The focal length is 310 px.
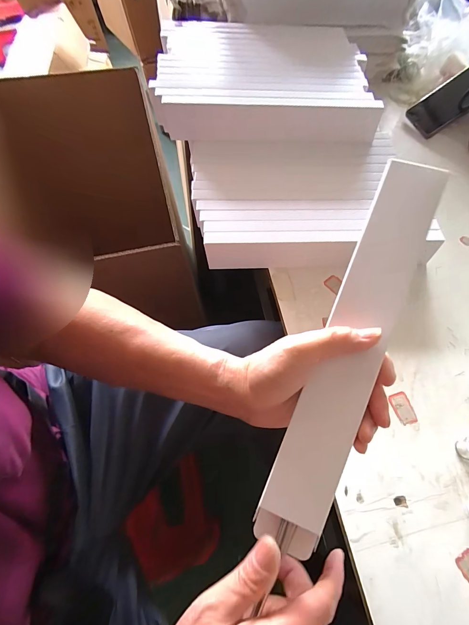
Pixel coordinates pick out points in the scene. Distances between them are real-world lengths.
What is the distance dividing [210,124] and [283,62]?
8.58 inches

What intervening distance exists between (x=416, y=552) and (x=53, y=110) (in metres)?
1.282

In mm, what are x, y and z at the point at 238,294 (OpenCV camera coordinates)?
(22, -51, 1003)

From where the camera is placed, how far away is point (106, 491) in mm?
371

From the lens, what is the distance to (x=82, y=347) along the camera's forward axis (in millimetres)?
313

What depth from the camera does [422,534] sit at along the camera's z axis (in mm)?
261

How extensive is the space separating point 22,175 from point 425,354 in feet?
4.304

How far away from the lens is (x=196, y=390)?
27.7 centimetres

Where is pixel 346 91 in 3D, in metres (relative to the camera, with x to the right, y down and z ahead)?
(0.168, -0.316, 0.453)

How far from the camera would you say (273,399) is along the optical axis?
0.240 m

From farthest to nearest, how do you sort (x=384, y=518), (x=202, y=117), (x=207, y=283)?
(x=207, y=283), (x=202, y=117), (x=384, y=518)

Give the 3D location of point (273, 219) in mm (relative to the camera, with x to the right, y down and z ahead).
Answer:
(55, -119, 409)

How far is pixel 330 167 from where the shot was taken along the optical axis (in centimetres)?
51.1

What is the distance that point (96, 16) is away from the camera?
6.506ft

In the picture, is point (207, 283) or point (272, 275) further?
point (207, 283)

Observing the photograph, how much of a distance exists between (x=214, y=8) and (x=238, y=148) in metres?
0.381

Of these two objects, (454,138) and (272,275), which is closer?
(272,275)

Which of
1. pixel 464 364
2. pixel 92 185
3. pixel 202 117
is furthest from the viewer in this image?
pixel 92 185

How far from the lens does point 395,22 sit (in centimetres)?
57.1

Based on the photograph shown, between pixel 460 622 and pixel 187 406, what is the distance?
0.346 metres

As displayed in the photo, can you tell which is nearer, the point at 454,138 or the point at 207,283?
the point at 454,138

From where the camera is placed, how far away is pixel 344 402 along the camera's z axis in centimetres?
22.9

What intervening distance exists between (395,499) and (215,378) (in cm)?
22.2
